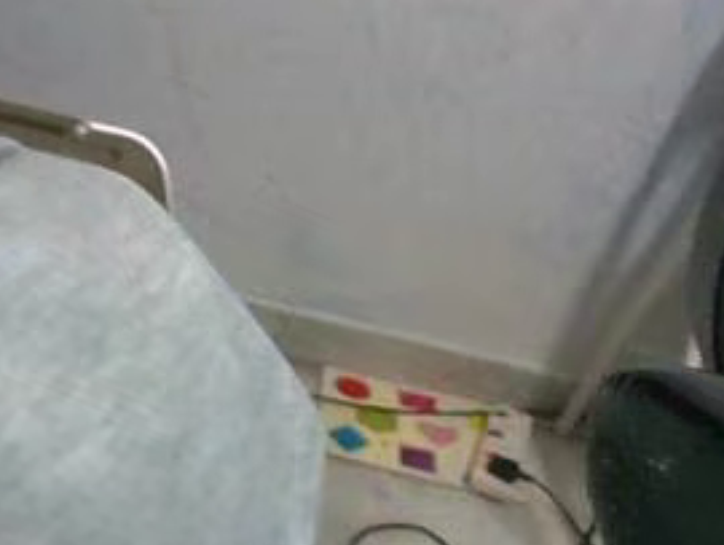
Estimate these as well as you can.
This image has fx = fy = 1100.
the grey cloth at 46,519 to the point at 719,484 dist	12 centimeters.
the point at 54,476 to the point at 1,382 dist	2 centimeters.
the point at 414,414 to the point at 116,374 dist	128 centimeters.
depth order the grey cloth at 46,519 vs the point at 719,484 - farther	The grey cloth at 46,519.
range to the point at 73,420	19 centimeters.
